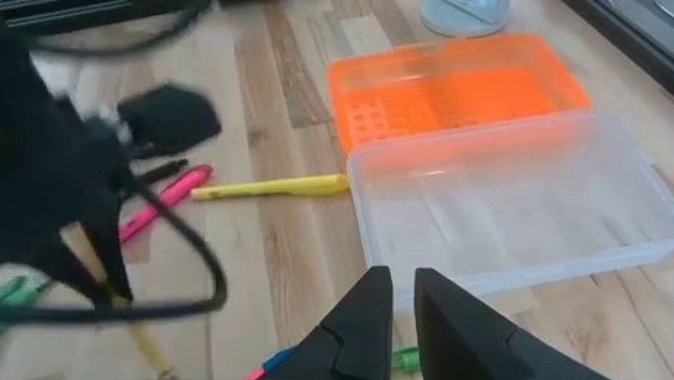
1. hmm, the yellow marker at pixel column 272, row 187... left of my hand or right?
Left.
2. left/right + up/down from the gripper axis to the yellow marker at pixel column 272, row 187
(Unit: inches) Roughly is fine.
3 inches to the left, 3 inches down.
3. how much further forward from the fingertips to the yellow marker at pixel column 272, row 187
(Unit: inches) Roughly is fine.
11 inches.
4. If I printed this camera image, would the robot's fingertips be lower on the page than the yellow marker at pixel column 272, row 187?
Yes.
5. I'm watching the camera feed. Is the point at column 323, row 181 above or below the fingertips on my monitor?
Above.
